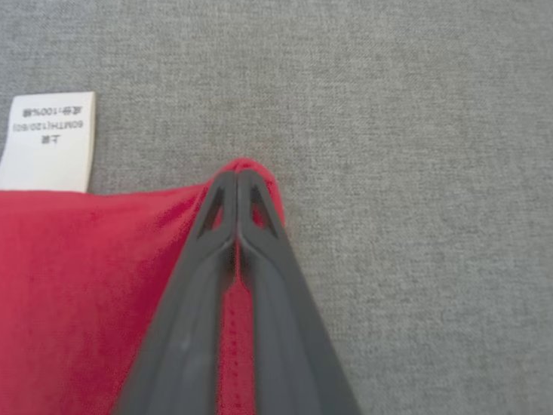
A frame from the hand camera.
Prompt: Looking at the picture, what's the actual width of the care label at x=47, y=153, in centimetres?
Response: 2.7 cm

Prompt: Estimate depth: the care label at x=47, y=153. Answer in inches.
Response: 4.5 in

